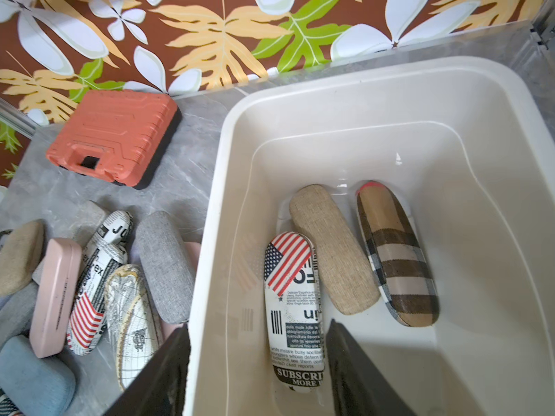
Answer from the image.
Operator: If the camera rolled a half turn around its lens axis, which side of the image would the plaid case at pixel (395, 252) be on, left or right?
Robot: left
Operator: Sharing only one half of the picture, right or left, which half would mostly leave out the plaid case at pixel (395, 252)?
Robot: left
